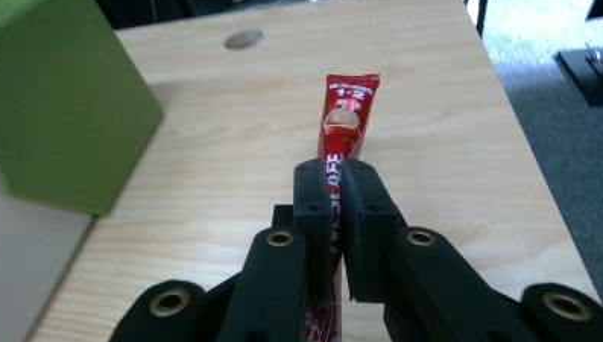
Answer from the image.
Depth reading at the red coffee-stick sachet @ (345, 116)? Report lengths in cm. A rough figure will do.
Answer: 13 cm.
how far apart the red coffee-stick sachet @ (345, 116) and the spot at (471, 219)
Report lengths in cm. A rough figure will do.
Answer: 11 cm.
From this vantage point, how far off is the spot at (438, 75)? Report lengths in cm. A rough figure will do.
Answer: 28 cm.
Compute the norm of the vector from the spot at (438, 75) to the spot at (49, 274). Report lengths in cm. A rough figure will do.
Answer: 32 cm.
